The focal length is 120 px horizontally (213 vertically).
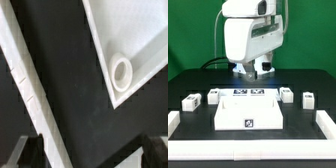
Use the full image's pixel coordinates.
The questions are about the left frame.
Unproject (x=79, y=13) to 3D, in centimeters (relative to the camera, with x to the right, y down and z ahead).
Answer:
(-1.0, -6.4, 19.5)

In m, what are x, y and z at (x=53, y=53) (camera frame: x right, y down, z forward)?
(-0.056, -0.028, 0.205)

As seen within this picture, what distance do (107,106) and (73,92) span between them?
2.62 inches

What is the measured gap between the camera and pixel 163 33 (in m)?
0.206

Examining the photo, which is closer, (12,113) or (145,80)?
(145,80)

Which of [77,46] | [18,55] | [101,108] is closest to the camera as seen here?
[18,55]

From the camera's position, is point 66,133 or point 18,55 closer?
point 18,55

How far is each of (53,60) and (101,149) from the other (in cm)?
13.7

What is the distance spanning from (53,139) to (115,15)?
0.158 metres

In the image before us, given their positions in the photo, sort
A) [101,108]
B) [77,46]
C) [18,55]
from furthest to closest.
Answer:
[101,108] → [77,46] → [18,55]

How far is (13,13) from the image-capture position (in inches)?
7.38

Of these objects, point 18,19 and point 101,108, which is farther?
point 101,108

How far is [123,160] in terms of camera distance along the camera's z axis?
0.252 meters

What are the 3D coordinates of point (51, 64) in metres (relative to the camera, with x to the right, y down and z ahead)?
(-0.059, -0.018, 0.208)

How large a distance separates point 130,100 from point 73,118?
0.111m

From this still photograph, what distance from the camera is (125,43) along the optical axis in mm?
206

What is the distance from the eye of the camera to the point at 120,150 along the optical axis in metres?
0.247

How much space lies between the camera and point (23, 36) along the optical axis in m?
0.196

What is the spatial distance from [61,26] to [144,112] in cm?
18.2

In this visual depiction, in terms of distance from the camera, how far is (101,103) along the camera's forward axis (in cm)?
22.6

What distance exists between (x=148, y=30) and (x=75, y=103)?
0.483ft

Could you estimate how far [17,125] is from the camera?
0.742 feet

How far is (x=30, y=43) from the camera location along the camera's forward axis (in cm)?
20.0
